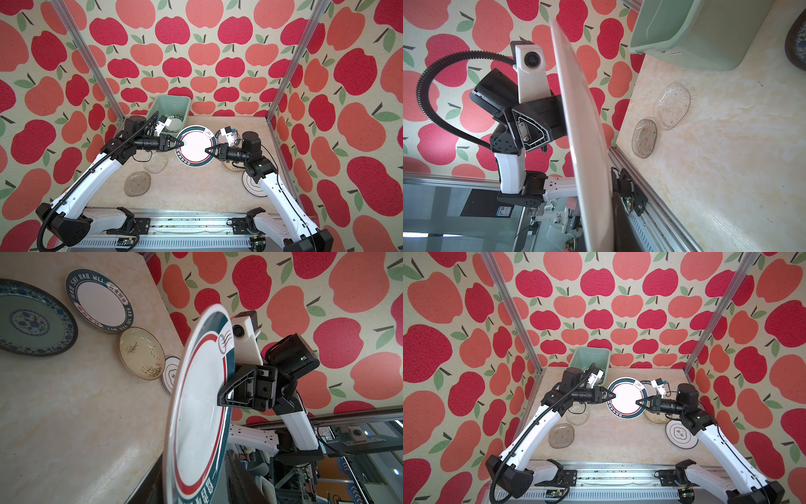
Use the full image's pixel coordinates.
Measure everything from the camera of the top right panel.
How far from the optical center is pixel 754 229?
9.60 inches

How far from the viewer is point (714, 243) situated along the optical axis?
290mm

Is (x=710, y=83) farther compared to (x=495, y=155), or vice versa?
(x=710, y=83)

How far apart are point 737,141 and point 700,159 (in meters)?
0.087

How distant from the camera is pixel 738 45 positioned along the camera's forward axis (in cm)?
30.2

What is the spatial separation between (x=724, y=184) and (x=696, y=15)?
0.313 metres

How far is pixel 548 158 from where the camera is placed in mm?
769

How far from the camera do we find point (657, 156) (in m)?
0.490

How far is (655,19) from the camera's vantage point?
0.444 meters

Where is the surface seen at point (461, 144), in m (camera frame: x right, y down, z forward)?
(-0.658, 0.104, 0.637)

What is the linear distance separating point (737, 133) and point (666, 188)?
0.768 ft

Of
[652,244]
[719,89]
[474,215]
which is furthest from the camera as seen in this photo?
[474,215]

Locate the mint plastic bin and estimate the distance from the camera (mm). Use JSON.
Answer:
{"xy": [708, 43], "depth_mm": 277}

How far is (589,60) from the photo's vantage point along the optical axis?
0.725 m

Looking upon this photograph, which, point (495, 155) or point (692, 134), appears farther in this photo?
point (692, 134)

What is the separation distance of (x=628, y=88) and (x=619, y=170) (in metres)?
0.434

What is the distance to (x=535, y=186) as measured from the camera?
45.2 centimetres

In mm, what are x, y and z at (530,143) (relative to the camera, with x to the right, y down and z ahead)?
(-111, 32, 205)
